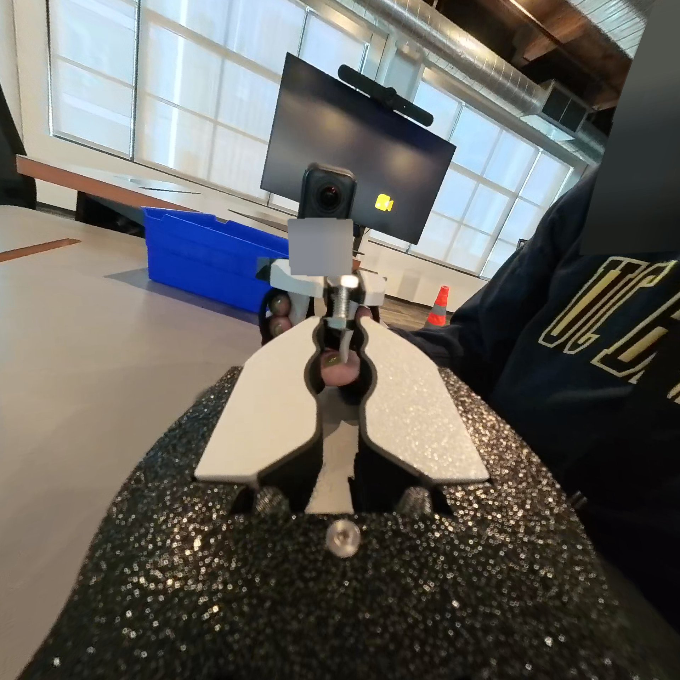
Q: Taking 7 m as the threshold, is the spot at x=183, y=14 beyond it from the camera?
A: No.
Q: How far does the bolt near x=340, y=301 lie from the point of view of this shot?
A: Approximately 12.8 cm.
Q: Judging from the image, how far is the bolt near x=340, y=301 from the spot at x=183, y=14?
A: Approximately 456.9 cm.
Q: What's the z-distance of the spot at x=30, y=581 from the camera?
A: Approximately 11.3 cm.
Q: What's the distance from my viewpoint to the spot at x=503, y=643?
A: Approximately 3.9 cm.
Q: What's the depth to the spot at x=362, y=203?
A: Approximately 275.9 cm.
